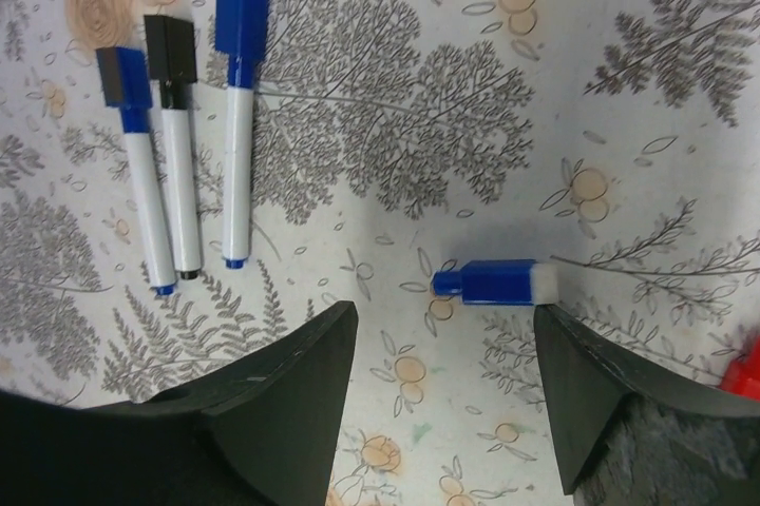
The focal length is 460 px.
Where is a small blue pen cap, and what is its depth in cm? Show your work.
Location: (125, 84)
Edge pixels: (119, 48), (133, 132)
Size in pixels = sqrt((133 - 119)**2 + (132 - 48)**2) = 85 px
True size ~ 3.2 cm
Distance from the camera = focal length * true size / size in pixels = 460 * 3.2 / 85 = 17.3 cm
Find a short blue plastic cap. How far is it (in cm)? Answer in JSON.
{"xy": [448, 278], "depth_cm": 14.9}
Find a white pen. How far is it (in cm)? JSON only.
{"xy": [168, 31], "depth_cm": 16.8}
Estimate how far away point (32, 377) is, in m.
0.272
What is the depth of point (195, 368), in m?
0.219
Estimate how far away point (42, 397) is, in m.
0.273
